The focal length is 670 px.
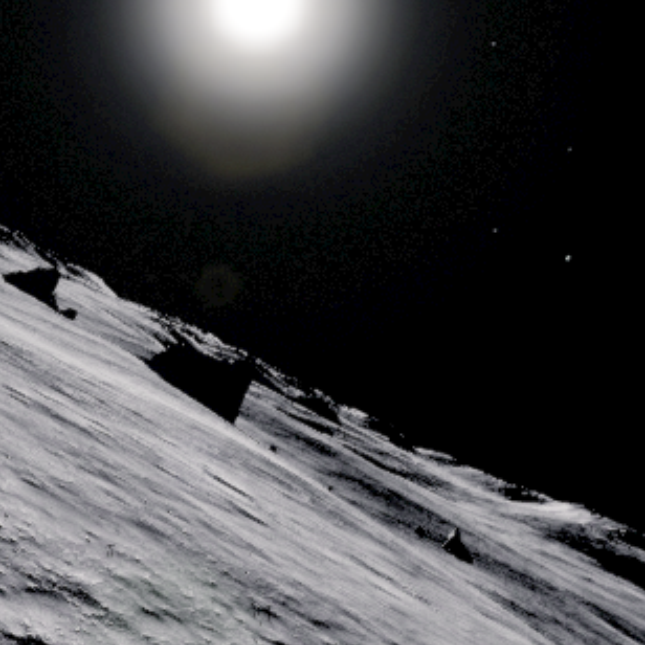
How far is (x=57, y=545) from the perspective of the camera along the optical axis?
722cm

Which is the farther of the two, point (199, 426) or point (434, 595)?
point (199, 426)

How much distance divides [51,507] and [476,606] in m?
20.9

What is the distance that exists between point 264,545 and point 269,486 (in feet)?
33.5

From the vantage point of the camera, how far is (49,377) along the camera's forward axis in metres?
20.1

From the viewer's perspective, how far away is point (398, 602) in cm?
1604

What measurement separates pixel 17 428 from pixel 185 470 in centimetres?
600

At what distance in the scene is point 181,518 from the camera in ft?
38.1

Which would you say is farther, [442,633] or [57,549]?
[442,633]

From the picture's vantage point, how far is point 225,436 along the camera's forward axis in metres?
35.1

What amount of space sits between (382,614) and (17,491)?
8.34 m

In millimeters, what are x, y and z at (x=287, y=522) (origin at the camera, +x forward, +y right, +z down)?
(18315, -1034, 5611)

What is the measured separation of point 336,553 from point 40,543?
471 inches

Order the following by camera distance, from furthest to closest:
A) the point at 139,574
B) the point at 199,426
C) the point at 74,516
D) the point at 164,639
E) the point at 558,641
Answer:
the point at 558,641, the point at 199,426, the point at 74,516, the point at 139,574, the point at 164,639

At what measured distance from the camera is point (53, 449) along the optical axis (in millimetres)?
11469

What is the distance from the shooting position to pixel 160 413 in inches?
1102

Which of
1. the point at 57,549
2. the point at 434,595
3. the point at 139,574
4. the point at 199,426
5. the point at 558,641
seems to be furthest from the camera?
the point at 558,641

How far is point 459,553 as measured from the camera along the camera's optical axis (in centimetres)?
5616

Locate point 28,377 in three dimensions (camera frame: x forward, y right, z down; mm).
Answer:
(17819, -8366, 1629)

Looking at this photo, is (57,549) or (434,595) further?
(434,595)

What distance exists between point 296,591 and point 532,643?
1652 cm

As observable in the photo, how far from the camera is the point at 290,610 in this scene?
9.99 m

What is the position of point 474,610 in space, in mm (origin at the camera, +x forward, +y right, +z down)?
(23615, 5021, 9992)
